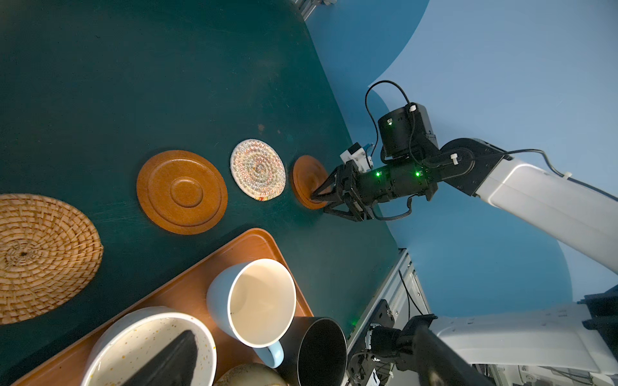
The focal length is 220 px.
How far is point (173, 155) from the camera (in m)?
0.285
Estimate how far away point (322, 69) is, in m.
0.571
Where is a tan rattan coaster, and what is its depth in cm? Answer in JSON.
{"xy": [50, 242], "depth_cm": 20.3}
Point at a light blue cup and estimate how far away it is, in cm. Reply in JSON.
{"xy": [252, 291], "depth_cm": 29.2}
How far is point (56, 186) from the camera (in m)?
0.215
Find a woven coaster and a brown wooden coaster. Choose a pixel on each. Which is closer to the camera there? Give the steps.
Woven coaster: at (256, 165), depth ≈ 37.1 cm
Brown wooden coaster: at (181, 184), depth ≈ 28.7 cm
Depths: 28.7 < 37.1
Closer to the camera: brown wooden coaster
